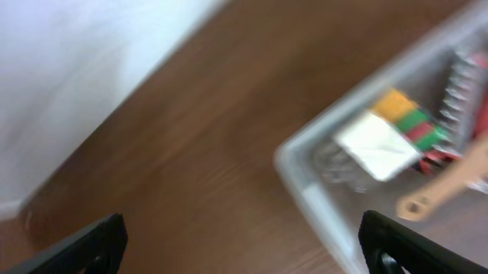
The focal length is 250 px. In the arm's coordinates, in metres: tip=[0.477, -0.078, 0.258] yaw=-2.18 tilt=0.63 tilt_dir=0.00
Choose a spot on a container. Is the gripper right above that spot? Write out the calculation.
Container: at (446, 231)
Spot straight below the gripper: (318, 170)
Gap right in the picture ≈ 0.144 m
Gap up in the picture ≈ -0.067 m
Picture right, in the arm's axes = (cos(yaw), sin(yaw)) = (cos(-2.18), sin(-2.18)) = (-0.572, -0.820)
Picture up, in the arm's axes = (-sin(yaw), cos(yaw)) = (0.820, -0.572)
Move = gap right · picture right + gap up · picture up = 0.144 · (-0.572, -0.820) + (-0.067) · (0.820, -0.572) = (-0.137, -0.080) m
New position = tip + move = (0.477, -0.078) + (-0.137, -0.080) = (0.340, -0.158) m
Length of the move = √((-0.137)² + (-0.080)²) = 0.159 m
Lined up (within 0.02 m)? 0.159 ≥ 0.02, so no
